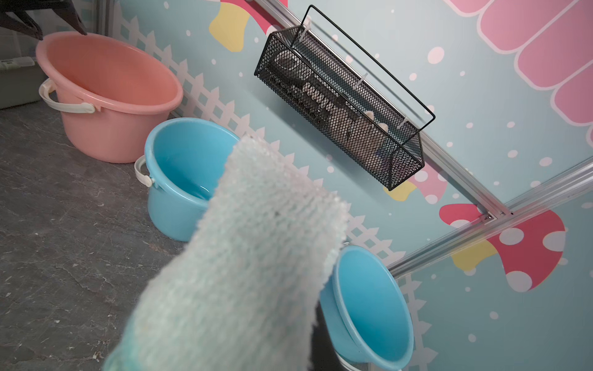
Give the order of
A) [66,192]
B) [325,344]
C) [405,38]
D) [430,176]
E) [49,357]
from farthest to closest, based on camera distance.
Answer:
[430,176] → [405,38] → [66,192] → [49,357] → [325,344]

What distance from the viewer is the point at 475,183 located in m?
0.526

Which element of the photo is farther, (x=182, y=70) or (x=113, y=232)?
(x=182, y=70)

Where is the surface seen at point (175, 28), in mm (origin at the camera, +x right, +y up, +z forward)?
(-354, 432, 631)

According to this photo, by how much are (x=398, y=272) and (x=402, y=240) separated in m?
0.118

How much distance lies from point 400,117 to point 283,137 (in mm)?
333

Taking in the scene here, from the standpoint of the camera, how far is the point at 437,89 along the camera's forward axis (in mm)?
491

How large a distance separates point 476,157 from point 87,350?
844mm

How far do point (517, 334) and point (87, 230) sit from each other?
842 millimetres

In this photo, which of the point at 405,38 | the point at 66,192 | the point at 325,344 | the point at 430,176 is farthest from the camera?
the point at 430,176

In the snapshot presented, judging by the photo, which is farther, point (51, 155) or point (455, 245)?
point (455, 245)

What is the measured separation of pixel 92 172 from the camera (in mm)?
447

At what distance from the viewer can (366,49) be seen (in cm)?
50.6

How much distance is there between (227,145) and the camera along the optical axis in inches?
20.26

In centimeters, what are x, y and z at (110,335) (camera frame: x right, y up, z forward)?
(-28.3, -22.6, 32.3)

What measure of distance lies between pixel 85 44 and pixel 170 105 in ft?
0.735

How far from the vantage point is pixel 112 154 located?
461mm

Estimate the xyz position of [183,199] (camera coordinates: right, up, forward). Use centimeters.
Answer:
(-18.2, -2.9, 34.8)

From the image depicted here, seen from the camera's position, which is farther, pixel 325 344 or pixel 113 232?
pixel 113 232

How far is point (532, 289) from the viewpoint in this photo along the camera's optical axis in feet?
1.404

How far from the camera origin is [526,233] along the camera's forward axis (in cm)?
49.7

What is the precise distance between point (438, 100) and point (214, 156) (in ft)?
1.851

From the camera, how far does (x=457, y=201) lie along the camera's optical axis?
58.6 cm
